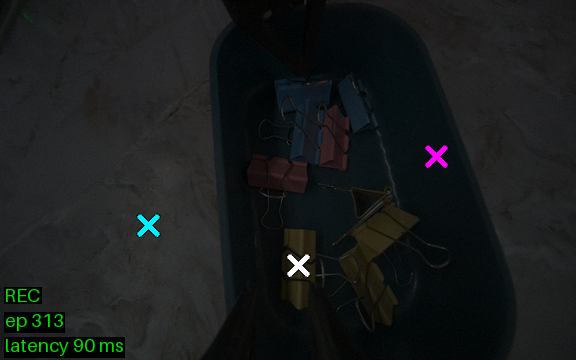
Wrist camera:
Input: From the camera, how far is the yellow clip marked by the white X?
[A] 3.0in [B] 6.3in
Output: B
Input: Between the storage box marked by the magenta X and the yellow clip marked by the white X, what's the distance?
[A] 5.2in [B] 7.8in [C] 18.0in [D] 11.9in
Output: A
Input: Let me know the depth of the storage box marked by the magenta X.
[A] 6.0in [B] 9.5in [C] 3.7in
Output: A
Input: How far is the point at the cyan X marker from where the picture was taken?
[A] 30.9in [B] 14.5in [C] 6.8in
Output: C
